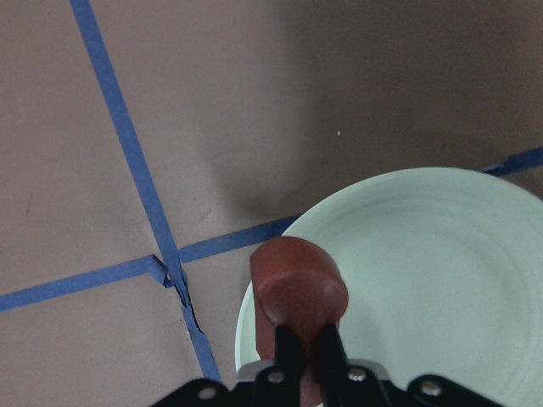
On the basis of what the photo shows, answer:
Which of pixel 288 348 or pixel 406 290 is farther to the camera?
pixel 406 290

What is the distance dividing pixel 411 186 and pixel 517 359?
0.424 ft

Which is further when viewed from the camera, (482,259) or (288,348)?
(482,259)

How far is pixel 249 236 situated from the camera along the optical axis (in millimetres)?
225

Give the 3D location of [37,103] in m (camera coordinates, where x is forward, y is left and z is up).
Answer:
(0.212, 0.127, 0.055)

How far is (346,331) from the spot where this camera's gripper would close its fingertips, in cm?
7.9

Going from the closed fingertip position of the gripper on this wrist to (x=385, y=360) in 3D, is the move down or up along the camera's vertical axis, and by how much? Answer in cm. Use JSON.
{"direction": "down", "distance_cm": 3.5}

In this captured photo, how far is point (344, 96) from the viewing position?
0.689 feet

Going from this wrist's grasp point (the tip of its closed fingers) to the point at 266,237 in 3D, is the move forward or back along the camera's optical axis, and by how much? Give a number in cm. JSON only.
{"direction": "forward", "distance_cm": 6.6}

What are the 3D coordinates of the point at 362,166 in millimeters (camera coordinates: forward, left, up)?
(217, -49, 21)

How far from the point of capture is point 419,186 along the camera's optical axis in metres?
0.20

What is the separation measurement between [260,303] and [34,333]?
0.18 m

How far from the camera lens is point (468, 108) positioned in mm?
211

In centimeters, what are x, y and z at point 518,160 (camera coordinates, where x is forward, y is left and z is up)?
(21.6, -13.5, 2.4)

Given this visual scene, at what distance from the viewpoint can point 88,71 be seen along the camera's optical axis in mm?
209

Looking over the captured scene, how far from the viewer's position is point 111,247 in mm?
228

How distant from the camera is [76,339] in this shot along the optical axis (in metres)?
0.24

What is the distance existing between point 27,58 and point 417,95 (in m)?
0.21

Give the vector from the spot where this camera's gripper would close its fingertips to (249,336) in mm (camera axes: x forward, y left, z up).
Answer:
(52, 25, -13)

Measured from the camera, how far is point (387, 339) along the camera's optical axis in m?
0.23

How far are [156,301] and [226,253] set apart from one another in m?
0.05

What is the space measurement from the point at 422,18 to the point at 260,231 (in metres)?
0.14

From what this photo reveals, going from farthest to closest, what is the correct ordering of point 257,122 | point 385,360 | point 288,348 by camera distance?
point 385,360
point 257,122
point 288,348

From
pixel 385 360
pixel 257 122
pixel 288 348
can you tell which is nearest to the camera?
pixel 288 348

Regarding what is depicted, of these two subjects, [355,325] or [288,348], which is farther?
[355,325]

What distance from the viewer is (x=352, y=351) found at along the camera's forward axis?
9.19 inches

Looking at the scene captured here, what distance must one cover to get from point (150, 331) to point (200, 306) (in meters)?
0.04
